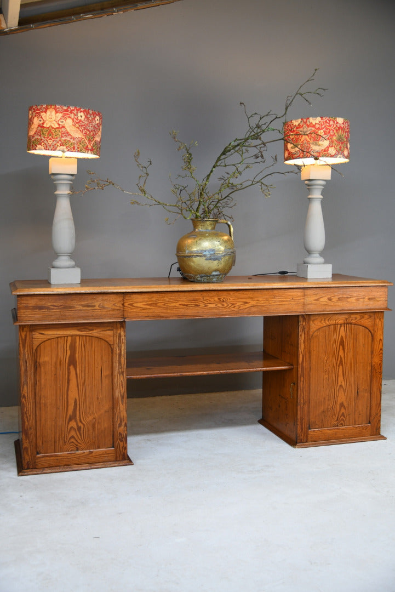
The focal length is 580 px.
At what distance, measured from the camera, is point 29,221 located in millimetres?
3652

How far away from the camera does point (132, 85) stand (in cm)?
373

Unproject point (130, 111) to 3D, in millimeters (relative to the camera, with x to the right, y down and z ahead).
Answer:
(-429, -1185, 3744)

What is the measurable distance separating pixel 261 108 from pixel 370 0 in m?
1.12

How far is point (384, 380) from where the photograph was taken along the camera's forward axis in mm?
4312

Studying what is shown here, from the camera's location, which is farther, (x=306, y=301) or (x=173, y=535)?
(x=306, y=301)

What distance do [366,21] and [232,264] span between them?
90.3 inches

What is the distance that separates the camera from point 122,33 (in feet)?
12.1

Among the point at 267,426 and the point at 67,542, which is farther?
the point at 267,426

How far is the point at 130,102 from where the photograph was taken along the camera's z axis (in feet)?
12.3

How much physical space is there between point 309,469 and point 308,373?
501 mm

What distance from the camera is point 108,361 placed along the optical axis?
2775 mm

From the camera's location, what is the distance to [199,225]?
9.79ft

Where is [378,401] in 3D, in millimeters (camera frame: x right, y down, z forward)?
(966, 564, 3121)

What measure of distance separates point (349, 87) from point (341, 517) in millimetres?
2991

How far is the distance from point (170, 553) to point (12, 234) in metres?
2.33

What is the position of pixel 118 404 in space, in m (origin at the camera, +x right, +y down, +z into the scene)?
(-0.38, 0.52, 2.79)

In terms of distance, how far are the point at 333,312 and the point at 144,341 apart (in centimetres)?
140

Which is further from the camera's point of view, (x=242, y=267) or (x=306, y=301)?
(x=242, y=267)

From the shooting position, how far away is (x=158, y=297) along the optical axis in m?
2.79

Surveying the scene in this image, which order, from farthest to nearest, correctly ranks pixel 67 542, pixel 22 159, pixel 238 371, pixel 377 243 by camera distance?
pixel 377 243 > pixel 22 159 > pixel 238 371 > pixel 67 542

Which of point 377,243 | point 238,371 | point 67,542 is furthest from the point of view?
point 377,243

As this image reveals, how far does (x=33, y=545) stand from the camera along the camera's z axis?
205cm
